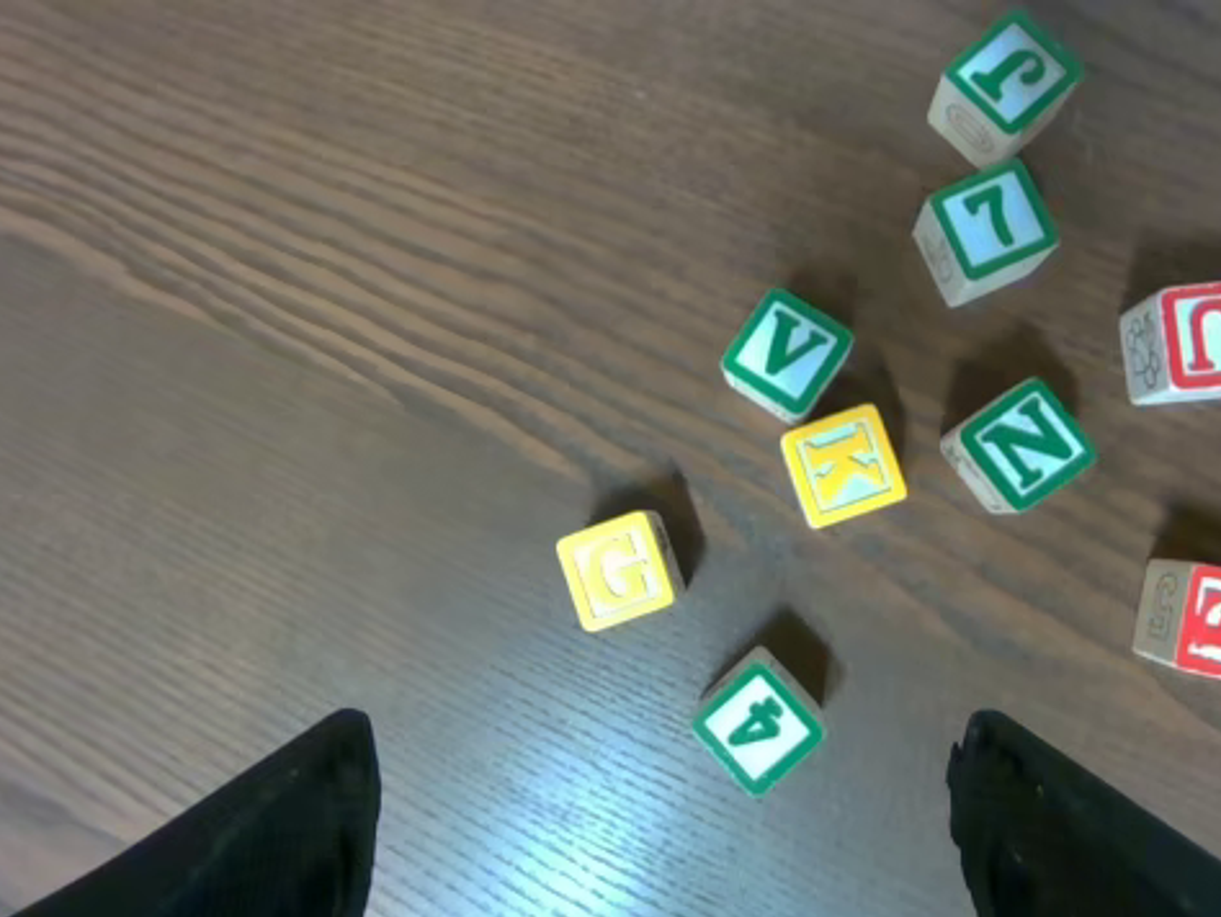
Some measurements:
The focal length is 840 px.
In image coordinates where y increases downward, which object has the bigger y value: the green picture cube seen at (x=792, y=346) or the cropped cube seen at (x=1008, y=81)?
the green picture cube

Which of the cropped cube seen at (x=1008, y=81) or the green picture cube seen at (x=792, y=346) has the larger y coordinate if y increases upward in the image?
the cropped cube

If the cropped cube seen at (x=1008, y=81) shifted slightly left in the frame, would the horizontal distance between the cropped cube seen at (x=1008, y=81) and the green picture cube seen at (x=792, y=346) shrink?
yes

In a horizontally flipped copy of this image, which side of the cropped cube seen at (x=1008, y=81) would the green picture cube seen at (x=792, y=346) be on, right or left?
right

